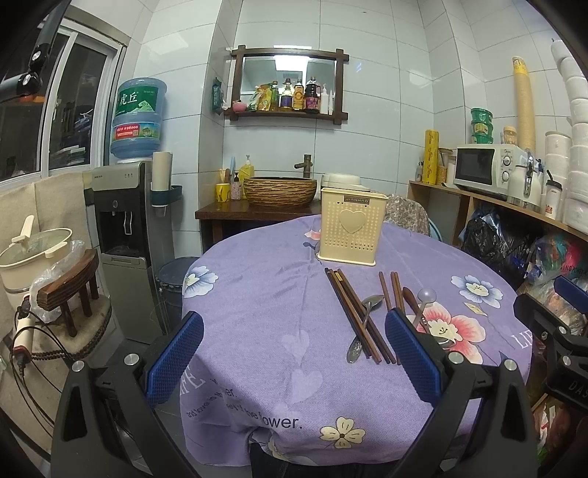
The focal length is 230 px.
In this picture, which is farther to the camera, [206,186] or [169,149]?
[206,186]

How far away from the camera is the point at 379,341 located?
0.841ft

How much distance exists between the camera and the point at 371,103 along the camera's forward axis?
4.001 ft

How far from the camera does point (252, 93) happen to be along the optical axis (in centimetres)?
120.0

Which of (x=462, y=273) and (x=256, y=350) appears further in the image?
(x=462, y=273)

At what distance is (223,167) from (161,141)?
493 mm

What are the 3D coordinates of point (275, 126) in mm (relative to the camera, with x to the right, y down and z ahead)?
(-122, -759, 1272)

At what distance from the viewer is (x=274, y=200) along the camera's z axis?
1.017 metres

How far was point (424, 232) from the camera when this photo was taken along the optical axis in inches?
40.85

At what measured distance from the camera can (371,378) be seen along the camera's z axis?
203 mm

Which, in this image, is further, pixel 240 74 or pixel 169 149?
pixel 240 74

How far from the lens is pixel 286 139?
130.4 centimetres

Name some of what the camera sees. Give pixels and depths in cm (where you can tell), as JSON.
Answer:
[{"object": "pot", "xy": [27, 260]}, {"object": "cream perforated utensil holder", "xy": [351, 231], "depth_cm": 46.4}, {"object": "water dispenser", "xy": [125, 235]}, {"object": "chopsticks", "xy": [352, 316], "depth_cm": 30.1}, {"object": "wooden sink counter", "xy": [257, 211], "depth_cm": 99.9}, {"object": "purple floral tablecloth", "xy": [265, 305], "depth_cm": 32.7}]

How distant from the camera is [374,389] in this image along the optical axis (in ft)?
0.614

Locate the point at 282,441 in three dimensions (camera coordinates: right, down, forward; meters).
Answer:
(-0.011, 0.180, 0.151)

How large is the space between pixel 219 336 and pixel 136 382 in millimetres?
222

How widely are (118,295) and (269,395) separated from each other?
1.104m

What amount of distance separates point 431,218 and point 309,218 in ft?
3.704
